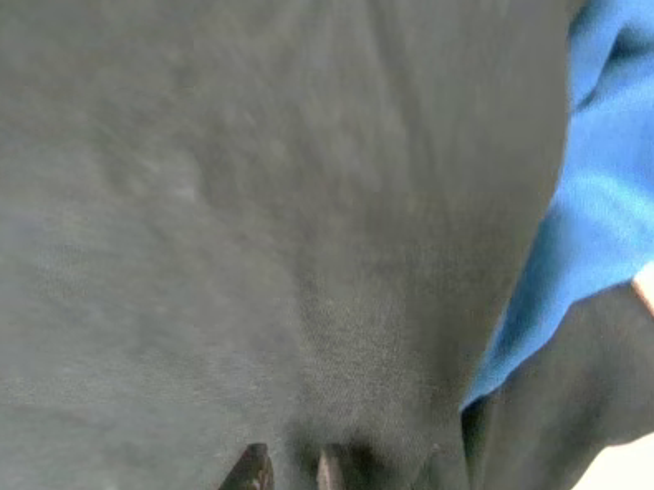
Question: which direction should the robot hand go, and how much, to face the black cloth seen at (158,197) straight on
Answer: 6.0cm to the left / 0.3cm up

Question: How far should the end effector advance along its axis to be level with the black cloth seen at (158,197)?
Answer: 14.9cm

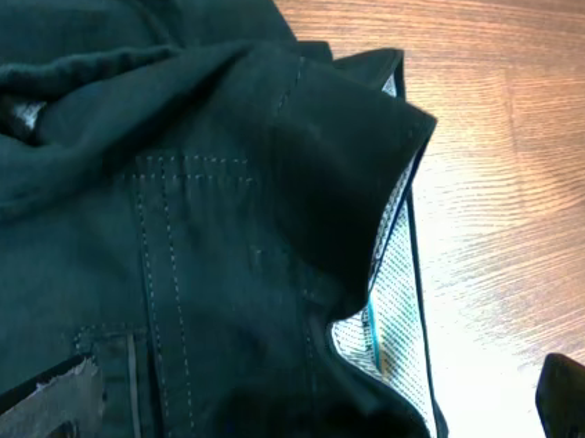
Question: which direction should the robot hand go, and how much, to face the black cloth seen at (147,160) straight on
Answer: 7.3cm to the left / 1.2cm up

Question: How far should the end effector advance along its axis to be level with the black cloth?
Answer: 10.6cm

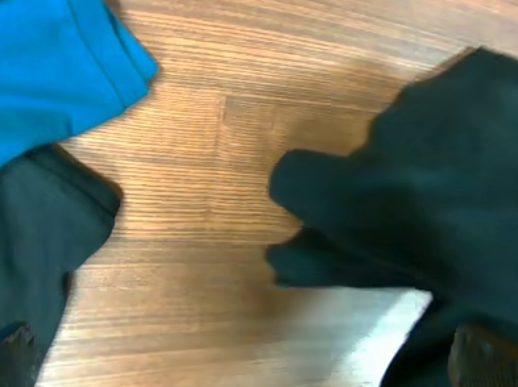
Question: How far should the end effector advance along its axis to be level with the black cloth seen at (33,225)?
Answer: 13.9cm

